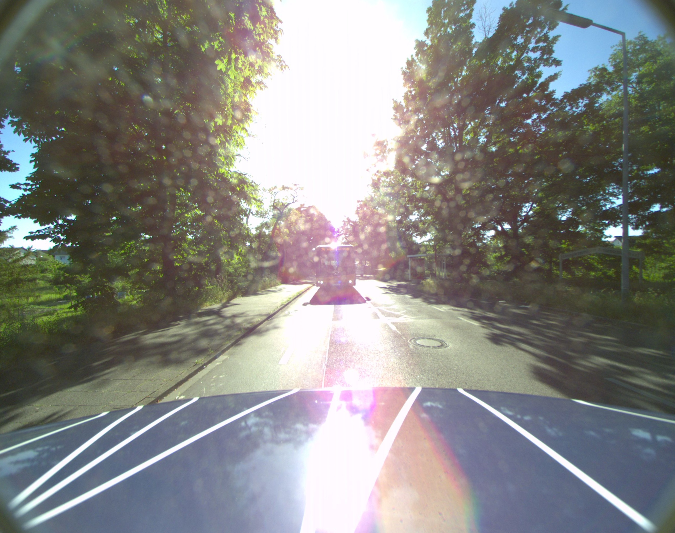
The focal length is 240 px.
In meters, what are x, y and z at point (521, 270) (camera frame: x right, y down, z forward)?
(16.55, 0.12, 21.49)

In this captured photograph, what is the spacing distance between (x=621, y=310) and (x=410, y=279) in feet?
45.9

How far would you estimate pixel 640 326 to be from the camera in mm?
5538

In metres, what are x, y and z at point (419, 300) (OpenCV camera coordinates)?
(3.94, 1.52, 11.53)

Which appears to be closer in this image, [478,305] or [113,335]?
[113,335]

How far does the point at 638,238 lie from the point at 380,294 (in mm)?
17275

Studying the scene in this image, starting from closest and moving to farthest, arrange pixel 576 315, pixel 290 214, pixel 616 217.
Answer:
pixel 576 315, pixel 616 217, pixel 290 214

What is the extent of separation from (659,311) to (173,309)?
13673 mm

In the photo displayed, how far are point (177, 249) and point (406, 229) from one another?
69.3 feet

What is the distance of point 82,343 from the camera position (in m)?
4.82

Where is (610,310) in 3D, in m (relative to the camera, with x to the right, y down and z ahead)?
(7.27, 1.09, 6.36)

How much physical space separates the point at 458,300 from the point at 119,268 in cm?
1453

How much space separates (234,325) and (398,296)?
8.65 m

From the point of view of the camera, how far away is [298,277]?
29608 mm

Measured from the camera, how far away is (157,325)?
6463 mm

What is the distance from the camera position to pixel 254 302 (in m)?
11.0

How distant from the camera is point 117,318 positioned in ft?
19.2

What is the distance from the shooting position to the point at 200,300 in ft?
32.1

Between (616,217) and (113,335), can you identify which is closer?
(113,335)

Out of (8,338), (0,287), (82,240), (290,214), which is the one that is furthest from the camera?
(290,214)

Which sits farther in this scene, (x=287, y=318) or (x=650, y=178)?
(x=650, y=178)

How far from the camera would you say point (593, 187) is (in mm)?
14123

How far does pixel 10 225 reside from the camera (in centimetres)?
489
